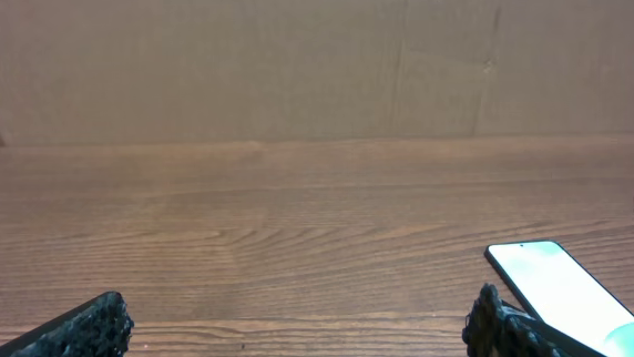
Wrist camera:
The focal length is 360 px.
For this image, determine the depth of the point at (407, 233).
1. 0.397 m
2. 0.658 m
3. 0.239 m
1
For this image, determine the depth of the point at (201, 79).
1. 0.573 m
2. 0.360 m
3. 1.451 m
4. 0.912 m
1
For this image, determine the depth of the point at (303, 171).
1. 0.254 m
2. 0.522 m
2
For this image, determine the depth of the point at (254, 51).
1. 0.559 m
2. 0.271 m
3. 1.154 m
1
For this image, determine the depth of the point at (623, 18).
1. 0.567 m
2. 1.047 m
1
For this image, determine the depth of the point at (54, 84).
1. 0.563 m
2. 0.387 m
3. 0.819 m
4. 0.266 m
1
